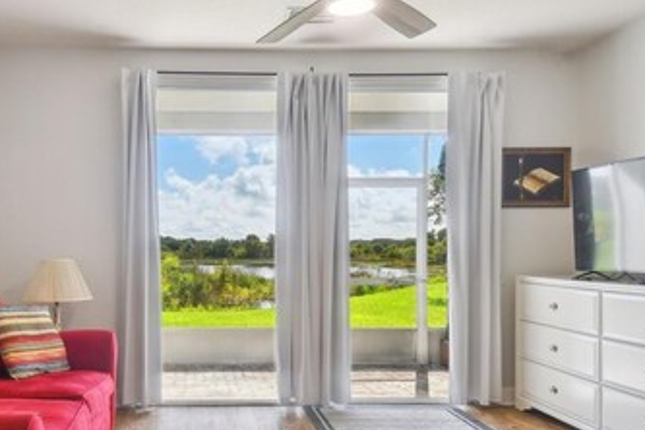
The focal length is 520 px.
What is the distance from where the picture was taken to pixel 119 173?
3774 millimetres

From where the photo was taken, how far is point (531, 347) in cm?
413

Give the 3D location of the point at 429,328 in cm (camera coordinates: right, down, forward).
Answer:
(81, 93, 445)

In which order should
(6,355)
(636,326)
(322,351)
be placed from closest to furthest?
1. (6,355)
2. (636,326)
3. (322,351)

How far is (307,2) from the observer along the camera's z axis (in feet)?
11.2

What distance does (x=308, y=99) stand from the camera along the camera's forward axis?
13.4ft

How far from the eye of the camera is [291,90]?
409 cm

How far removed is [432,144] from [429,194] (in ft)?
1.33

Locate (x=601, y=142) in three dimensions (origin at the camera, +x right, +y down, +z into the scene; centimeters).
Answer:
(198, -52, 447)

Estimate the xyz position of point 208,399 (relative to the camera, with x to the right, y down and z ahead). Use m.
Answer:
(-0.89, 1.43, 3.83)

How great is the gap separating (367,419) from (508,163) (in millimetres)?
2272

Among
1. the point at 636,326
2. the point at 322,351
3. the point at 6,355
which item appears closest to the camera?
the point at 6,355

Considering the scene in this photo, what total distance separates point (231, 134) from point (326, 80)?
0.83 metres

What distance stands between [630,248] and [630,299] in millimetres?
459

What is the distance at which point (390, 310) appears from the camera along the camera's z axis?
441 centimetres

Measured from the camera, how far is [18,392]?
2.22 meters

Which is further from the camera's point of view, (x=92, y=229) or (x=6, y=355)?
(x=92, y=229)

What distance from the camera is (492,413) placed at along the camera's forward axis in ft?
13.4

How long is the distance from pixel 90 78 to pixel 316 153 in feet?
6.03

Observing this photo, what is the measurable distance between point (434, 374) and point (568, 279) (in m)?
1.26

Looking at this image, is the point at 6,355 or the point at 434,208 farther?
the point at 434,208

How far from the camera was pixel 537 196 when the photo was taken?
456 cm
